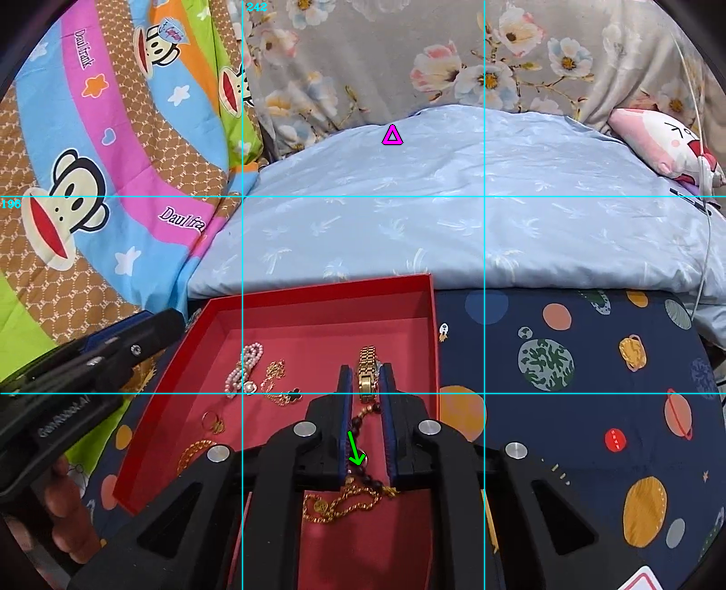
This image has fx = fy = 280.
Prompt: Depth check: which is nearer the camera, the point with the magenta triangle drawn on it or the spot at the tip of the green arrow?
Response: The spot at the tip of the green arrow, by the look of it.

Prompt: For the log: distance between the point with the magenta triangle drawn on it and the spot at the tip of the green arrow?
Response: ~86.1 centimeters

